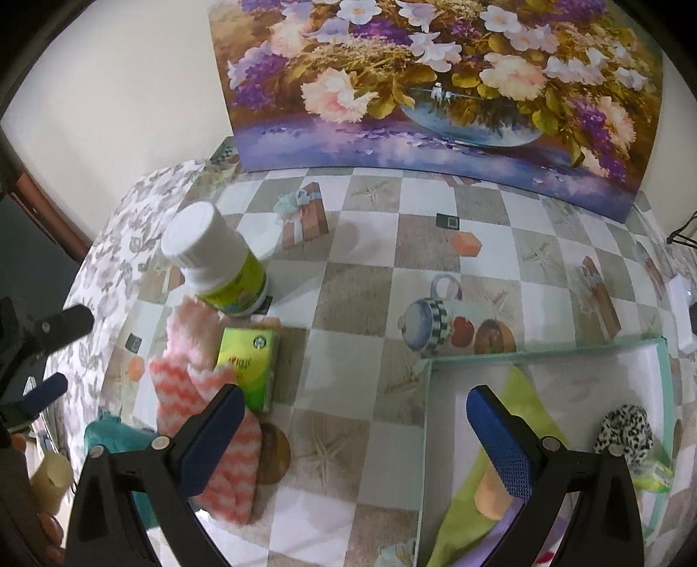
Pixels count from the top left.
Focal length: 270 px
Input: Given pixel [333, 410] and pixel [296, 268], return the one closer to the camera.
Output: pixel [333, 410]
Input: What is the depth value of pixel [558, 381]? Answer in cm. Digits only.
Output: 17.2
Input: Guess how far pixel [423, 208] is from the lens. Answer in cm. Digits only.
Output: 26.7
